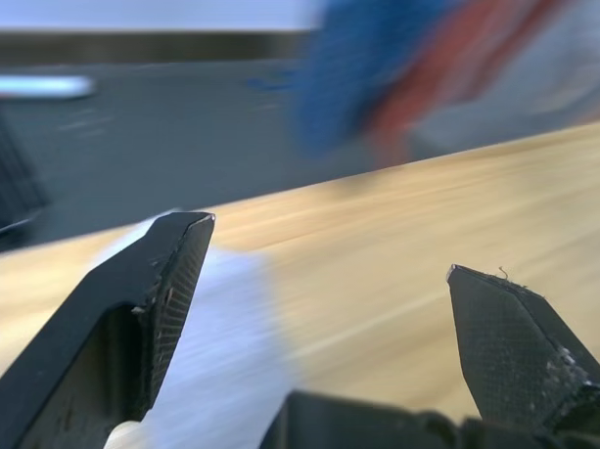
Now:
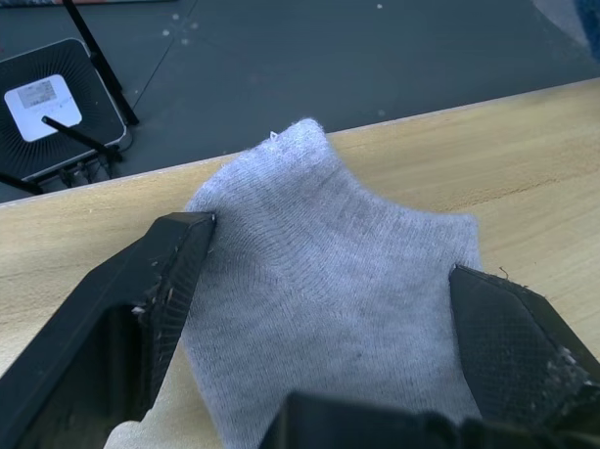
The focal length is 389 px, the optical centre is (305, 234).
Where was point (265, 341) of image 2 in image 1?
hidden
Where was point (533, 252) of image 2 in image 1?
[294, 309]
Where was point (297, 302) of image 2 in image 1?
hidden
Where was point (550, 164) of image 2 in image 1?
[305, 264]
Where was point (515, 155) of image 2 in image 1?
[287, 260]
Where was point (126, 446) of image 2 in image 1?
hidden
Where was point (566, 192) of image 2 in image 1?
[313, 278]
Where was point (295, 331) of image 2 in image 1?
hidden
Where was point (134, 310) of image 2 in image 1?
on the gripper
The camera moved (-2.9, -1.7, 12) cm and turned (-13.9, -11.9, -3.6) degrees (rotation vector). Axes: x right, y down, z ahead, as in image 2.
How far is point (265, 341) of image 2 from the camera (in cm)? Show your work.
Match in image 1: hidden, so can't triangulate
Estimated depth ≈ 9.9 cm
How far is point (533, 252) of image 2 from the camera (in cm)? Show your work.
Match in image 1: (294, 309)
Lens distortion: small
With the camera's turn undone = (294, 309) rotated by (13.9, 11.9, 3.6) degrees = (374, 216)
Parallax in x = 374 - 533 = -159 px
Pixels from centre = 374 - 305 = 69 px
Depth = (focal length × move right - pixels from centre × move ahead) / parallax = (389 × (-2.9) - 69 × 12) / (-159) = (-1128.1 - 828) / (-159) = -1956.1 / (-159) = 12.3 cm
